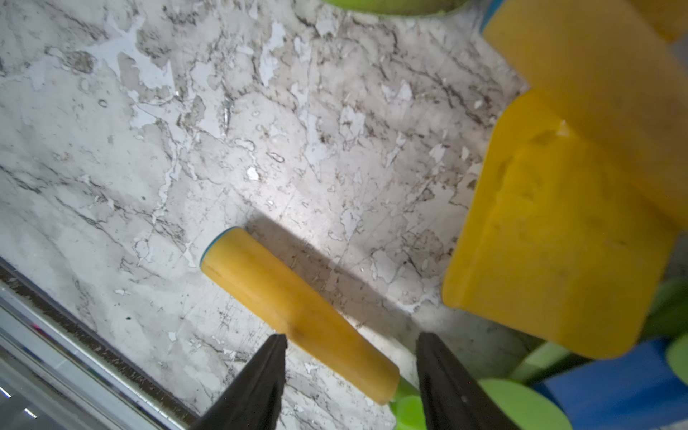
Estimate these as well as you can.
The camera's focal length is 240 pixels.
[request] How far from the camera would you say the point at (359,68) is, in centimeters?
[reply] 9.9 cm
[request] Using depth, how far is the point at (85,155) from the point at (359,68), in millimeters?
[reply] 155 mm
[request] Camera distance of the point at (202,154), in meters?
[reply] 0.120 m
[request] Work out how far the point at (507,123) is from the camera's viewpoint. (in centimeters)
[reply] 8.4 cm
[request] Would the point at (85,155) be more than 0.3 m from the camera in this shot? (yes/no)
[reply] no
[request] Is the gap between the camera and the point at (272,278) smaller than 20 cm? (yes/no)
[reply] yes
